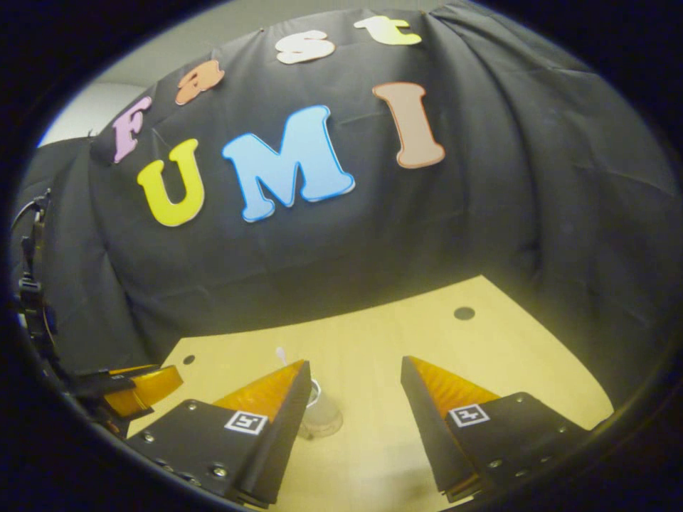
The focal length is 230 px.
**Question:** Check whether the distance from the camera to point x=186, y=190 exceeds 100 cm.
**Answer:** no

**Question:** Check whether the distance from the camera to point x=413, y=294 exceeds 160 cm.
**Answer:** no

**Question:** Check whether the distance from the camera to point x=356, y=134 exceeds 100 cm.
**Answer:** no

**Question:** Check whether the distance from the camera to point x=456, y=296 exceeds 100 cm.
**Answer:** no

**Question:** Check whether the distance from the camera to point x=353, y=151 exceeds 30 cm.
**Answer:** yes

**Question:** Check whether the distance from the camera to point x=335, y=175 exceeds 40 cm.
**Answer:** yes

**Question:** Tell me the distance between point x=335, y=175 and point x=413, y=294. (Unit: cm)
**Answer:** 46.9

**Question:** I want to know how far point x=333, y=243 is from the camera. (Unit: cm)
**Answer:** 65.3

